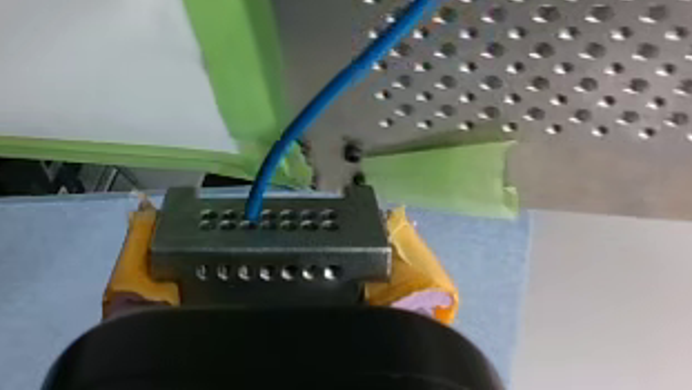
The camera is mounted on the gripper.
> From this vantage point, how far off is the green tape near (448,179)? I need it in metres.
0.361 metres or so.
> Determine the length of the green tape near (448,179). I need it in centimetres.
Probably 7.5 centimetres.
